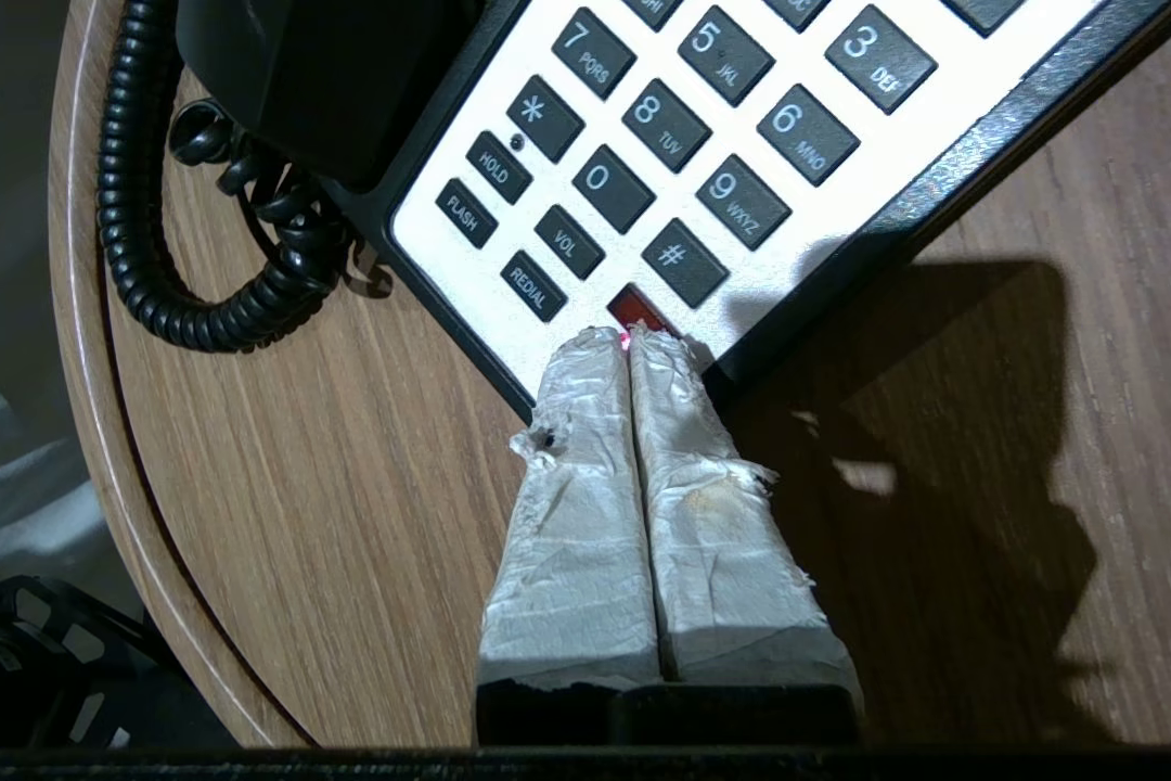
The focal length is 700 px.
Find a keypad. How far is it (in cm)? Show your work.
Position in the image: (659, 117)
Opposite edges: (638, 98), (693, 152)
Apparent span = sqrt((693 - 638)**2 + (152 - 98)**2) = 77 px
True span ~ 1.5 cm
Distance from the camera = focal length * true span / apparent span = 700 * 1.5 / 77 = 13.6 cm
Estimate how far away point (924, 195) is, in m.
0.116
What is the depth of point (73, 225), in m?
0.249
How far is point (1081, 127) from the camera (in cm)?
13.4
